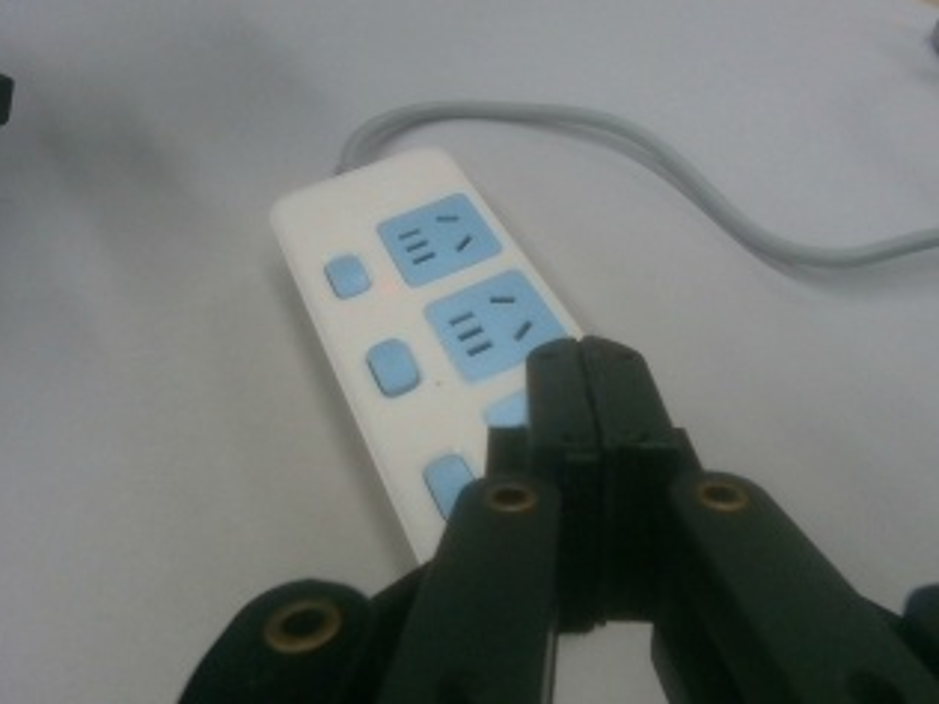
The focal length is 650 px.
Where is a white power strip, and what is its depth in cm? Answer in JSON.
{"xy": [432, 304], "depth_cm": 20.1}
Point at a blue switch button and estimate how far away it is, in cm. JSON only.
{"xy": [393, 369], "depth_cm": 18.7}
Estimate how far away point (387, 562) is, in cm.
18.6
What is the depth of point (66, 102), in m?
0.319
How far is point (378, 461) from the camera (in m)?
0.174
